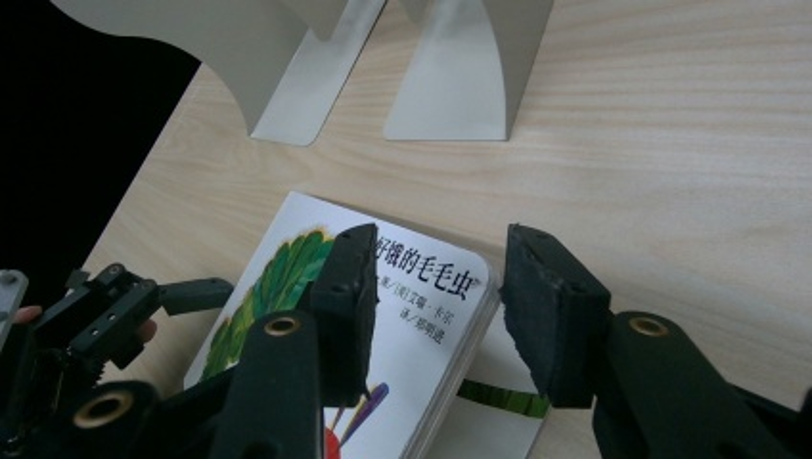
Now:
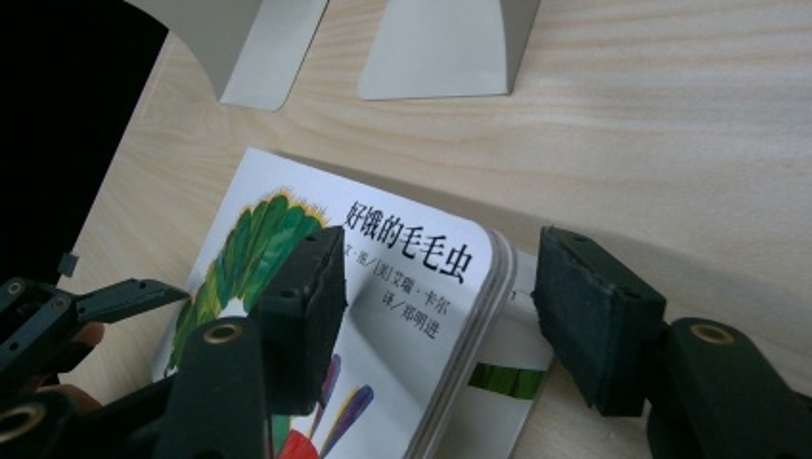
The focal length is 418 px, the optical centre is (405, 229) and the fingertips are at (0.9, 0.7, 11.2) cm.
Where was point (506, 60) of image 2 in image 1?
[505, 115]
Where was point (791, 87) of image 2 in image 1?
[692, 143]
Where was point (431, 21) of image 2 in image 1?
[445, 84]
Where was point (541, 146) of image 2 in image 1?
[530, 177]
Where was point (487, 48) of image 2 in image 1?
[489, 106]
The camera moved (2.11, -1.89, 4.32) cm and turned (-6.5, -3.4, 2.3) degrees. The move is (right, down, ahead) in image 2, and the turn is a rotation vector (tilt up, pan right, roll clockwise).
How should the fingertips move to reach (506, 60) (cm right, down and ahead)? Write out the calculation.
Same point in image 1: (505, 115)
Lens distortion: small
With the camera's turn undone = (505, 115) rotated by (6.5, 3.4, -2.3) degrees = (530, 55)
Disparity in x = 530 - 506 = 24 px
Pixels from centre = 530 - 405 = 125 px
Depth = (focal length · move right - pixels from centre · move ahead) / disparity = (418 · 2.11 - 125 · 4.32) / 24 = (881.98 - 540) / 24 = 341.98 / 24 = 14.2 cm
Right of the camera = (x - centre x) · depth / focal length = (506 - 405) · 14.2 / 418 = 3.4 cm
Down from the camera = (y - centre y) · depth / focal length = (60 - 229) · 14.2 / 418 = -5.7 cm
Offset = (right, down, depth) - fingertips = (3.4, -5.7, 14.2) - (0.9, 0.7, 11.2) = (2.5, -6.4, 3.0) cm
Would the fingertips close on that exact spot? no
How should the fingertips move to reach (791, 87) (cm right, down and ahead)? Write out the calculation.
Same point in image 1: (692, 143)
Lens distortion: small
With the camera's turn undone = (692, 143) rotated by (6.5, 3.4, -2.3) degrees = (736, 74)
Disparity in x = 736 - 791 = -55 px
Pixels from centre = 736 - 405 = 331 px
Depth = (focal length · move right - pixels from centre · move ahead) / disparity = (418 · 2.11 - 331 · 4.32) / (-55) = (881.98 - 1429.92) / (-55) = -547.94 / (-55) = 10.0 cm
Right of the camera = (x - centre x) · depth / focal length = (791 - 405) · 10.0 / 418 = 9.2 cm
Down from the camera = (y - centre y) · depth / focal length = (87 - 229) · 10.0 / 418 = -3.4 cm
Offset = (right, down, depth) - fingertips = (9.2, -3.4, 10.0) - (0.9, 0.7, 11.2) = (8.3, -4.1, -1.2) cm
Would the fingertips close on that exact spot? no
